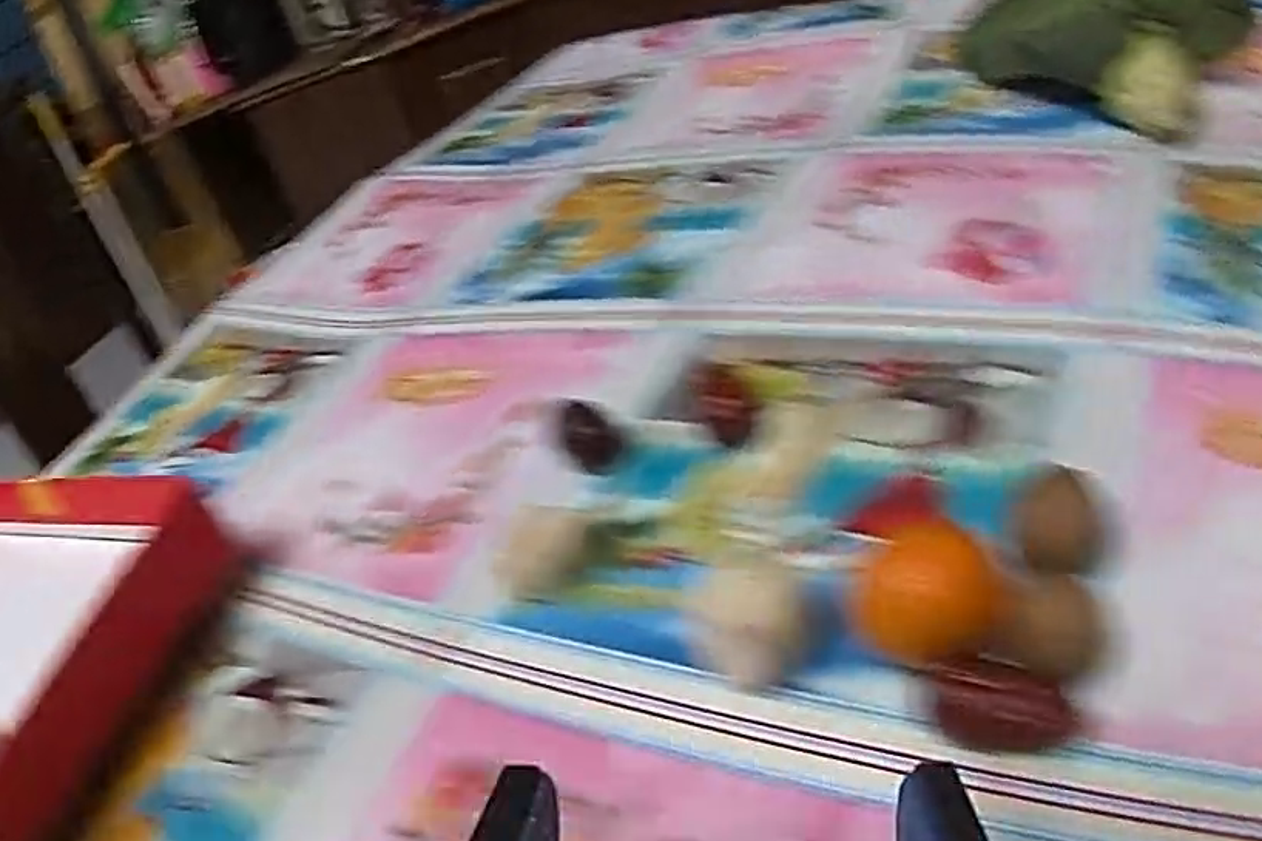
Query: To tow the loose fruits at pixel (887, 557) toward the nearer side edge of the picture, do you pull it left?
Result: no
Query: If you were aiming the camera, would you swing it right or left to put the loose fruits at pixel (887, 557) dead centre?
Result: right
